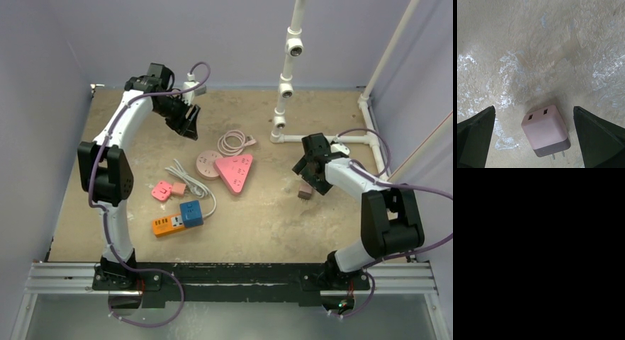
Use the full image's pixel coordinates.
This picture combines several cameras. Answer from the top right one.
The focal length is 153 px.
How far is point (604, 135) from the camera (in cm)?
8.2
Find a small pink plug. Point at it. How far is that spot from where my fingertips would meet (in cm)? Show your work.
Where the fingertips would meet: pixel (534, 112), depth ≈ 14.8 cm
Small pink plug: pixel (545, 130), depth ≈ 15.1 cm
Forward = object depth − fingertip depth = 15.1 − 14.8 = 0.3 cm
Right of the fingertips ≈ 1.1 cm
Down from the fingertips ≈ 1.8 cm
Straight-line distance = √(forward² + right² + down²) = √(0.3² + 1.1² + 1.8²) = 2.1 cm
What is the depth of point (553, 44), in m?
0.151
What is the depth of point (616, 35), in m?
0.143
